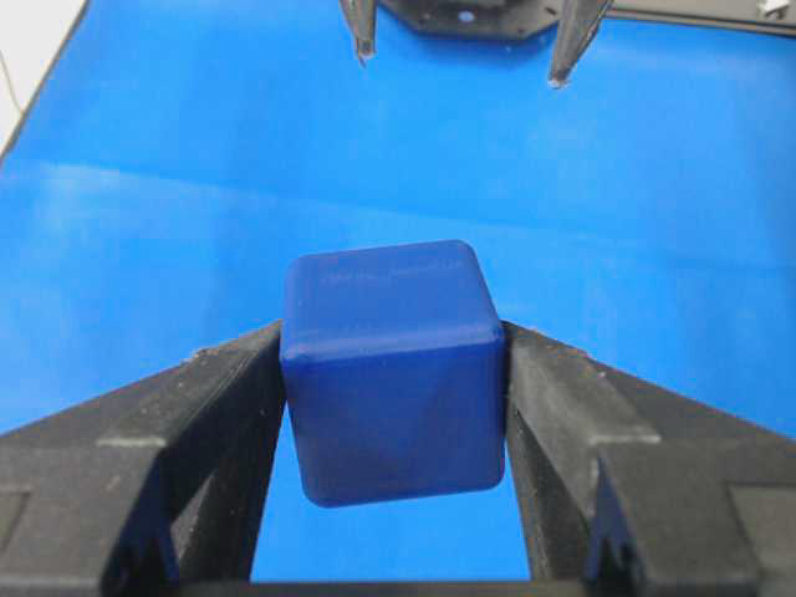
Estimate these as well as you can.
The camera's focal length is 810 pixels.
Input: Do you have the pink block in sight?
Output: no
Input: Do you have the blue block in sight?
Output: yes
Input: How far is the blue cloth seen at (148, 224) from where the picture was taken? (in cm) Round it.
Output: 51 cm
